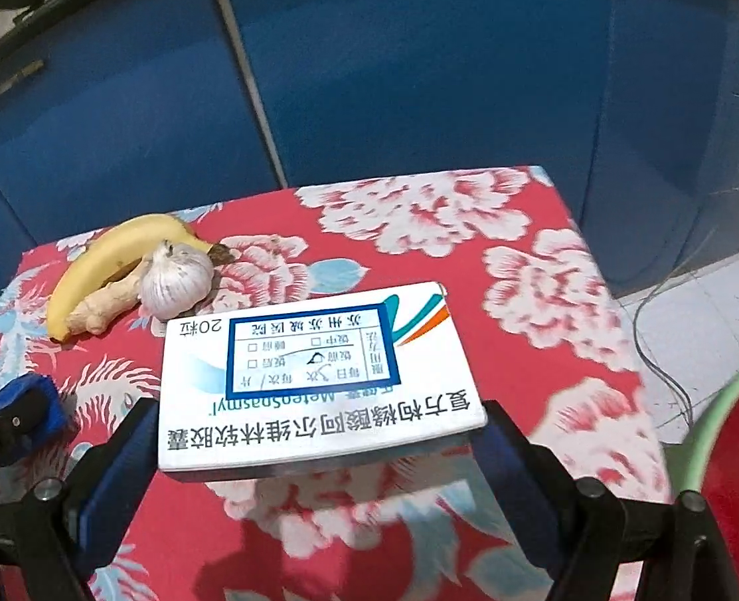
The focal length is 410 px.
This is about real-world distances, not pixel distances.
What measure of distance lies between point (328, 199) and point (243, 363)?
234 millimetres

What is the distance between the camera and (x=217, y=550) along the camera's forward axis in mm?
154

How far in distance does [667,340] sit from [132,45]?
111.8 cm

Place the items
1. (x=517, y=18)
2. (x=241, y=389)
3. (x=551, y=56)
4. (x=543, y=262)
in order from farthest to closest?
(x=551, y=56) > (x=517, y=18) > (x=543, y=262) > (x=241, y=389)

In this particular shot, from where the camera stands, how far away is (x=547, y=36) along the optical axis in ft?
1.279

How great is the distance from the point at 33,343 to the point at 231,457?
30.3 centimetres

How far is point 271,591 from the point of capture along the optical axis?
0.461 ft

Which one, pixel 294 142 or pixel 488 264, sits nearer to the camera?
pixel 488 264

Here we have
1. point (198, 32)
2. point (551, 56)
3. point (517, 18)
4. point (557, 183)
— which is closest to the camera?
point (198, 32)

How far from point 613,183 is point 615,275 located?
0.851ft

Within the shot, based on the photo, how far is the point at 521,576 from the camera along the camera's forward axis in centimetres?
13.3

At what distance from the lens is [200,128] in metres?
0.406

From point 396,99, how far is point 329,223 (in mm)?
226

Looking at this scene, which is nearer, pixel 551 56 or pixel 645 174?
pixel 551 56

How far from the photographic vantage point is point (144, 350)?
24.0 centimetres

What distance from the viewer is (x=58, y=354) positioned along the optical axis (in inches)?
9.81

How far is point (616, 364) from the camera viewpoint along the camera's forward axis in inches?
7.47

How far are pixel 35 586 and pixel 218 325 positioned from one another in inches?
3.47

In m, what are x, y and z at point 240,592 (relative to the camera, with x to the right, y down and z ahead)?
(-0.053, 0.130, 0.140)

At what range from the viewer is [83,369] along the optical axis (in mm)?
236

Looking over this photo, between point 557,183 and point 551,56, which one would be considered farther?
point 557,183

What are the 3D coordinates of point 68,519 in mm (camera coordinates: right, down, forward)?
(-58, 45, 56)

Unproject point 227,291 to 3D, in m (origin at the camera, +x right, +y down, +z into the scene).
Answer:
(-0.096, -0.006, 0.266)
